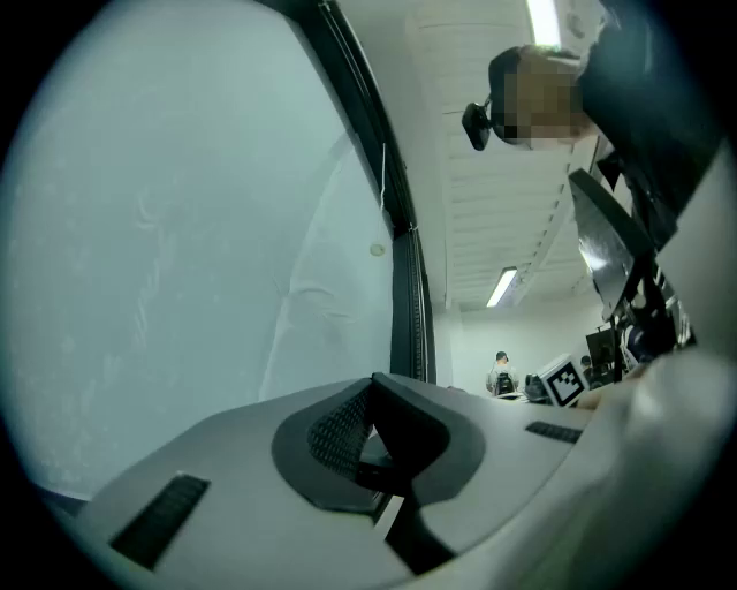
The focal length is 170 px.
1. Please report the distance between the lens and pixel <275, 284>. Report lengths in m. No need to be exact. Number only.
0.15
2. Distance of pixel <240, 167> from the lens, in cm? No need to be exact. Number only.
11
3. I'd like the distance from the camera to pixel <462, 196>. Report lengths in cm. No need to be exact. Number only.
154
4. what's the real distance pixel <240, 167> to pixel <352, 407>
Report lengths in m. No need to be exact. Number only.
0.20
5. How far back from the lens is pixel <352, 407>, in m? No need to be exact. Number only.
0.08
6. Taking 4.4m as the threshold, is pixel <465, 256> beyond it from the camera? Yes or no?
no
